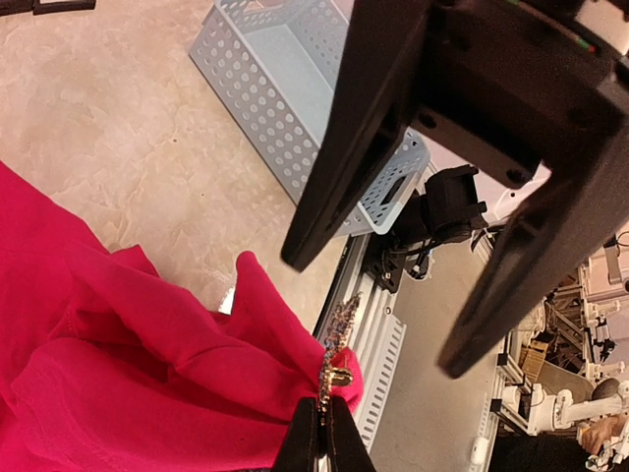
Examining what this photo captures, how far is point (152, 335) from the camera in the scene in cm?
11.4

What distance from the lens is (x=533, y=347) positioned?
111.0 cm

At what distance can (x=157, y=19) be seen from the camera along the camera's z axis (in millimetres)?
309

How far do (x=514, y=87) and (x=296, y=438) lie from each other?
10.6 centimetres

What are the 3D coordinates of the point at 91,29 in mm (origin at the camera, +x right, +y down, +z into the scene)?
(-223, -204, 254)

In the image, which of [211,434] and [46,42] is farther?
[46,42]

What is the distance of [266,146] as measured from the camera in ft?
1.15

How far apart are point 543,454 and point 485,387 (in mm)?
365

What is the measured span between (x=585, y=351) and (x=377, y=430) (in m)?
3.08

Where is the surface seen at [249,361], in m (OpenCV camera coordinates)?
(-0.021, 0.042, 0.106)

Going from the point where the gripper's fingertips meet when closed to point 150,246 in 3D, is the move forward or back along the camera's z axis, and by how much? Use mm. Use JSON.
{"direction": "forward", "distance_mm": 174}

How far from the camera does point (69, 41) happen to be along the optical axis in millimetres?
237

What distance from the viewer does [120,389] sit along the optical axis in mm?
106

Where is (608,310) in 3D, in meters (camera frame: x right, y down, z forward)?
(2.671, 0.695, 2.258)

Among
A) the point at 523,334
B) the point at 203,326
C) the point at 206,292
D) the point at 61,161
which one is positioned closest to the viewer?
the point at 203,326

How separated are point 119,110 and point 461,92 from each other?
29.0 cm

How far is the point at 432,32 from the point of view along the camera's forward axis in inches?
3.09

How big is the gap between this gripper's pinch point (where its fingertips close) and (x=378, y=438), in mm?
369

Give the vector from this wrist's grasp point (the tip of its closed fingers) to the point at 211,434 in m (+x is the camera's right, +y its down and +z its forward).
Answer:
(-0.032, 0.010, 0.000)

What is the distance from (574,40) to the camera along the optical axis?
60 millimetres

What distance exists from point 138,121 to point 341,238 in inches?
10.53

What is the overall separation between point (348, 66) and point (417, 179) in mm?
375

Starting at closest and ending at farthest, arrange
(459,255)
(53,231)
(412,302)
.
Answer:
1. (53,231)
2. (412,302)
3. (459,255)

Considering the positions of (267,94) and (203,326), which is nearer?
(203,326)

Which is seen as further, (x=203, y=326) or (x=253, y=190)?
(x=253, y=190)

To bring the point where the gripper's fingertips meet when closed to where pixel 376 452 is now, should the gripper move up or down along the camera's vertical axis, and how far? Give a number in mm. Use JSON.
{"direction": "down", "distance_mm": 228}

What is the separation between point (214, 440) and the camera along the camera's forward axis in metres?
0.09
